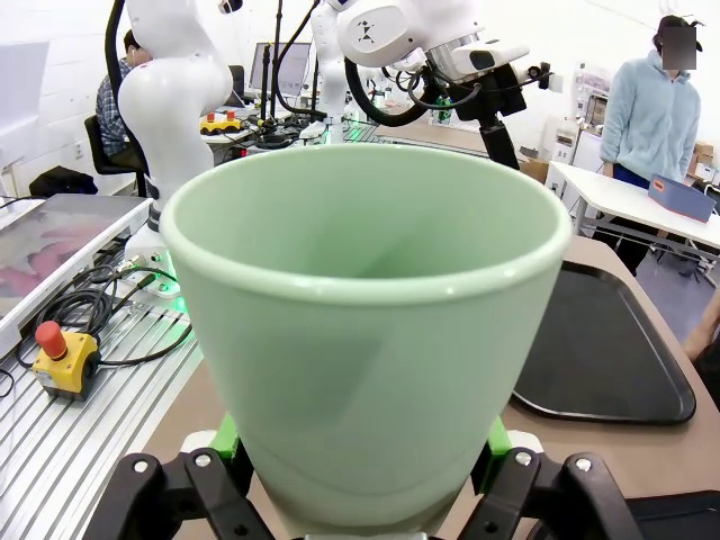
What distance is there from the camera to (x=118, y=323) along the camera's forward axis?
588 millimetres

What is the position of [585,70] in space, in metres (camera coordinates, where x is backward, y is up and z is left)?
(-3.927, 2.521, -2.700)

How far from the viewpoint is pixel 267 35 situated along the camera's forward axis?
11.728 feet

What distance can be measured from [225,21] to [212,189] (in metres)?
4.329

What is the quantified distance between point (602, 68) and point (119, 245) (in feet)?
17.304

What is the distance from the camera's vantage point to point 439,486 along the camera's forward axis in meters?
0.083

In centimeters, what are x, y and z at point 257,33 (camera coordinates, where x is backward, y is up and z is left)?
(-356.6, 253.6, 107.8)

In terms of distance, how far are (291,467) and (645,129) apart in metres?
1.904

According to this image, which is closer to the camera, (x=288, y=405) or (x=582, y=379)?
(x=288, y=405)

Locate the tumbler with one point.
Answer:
(366, 326)

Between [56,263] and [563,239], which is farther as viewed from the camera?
[56,263]

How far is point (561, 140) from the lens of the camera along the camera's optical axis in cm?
406.1

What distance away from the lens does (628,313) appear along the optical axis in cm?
51.1

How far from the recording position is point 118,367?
51.0cm

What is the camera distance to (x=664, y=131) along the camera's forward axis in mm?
1308

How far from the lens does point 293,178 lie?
108mm

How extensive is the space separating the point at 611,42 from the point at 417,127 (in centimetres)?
401.6

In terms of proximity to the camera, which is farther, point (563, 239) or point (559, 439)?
point (559, 439)
